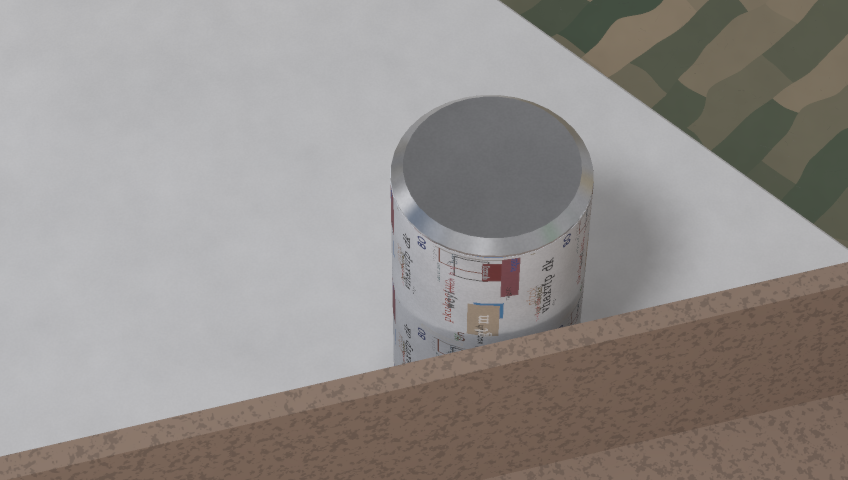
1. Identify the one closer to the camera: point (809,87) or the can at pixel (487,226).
The can at pixel (487,226).
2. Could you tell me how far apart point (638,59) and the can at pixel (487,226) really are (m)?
Approximately 1.156 metres.
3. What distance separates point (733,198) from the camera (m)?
Approximately 0.910 metres.
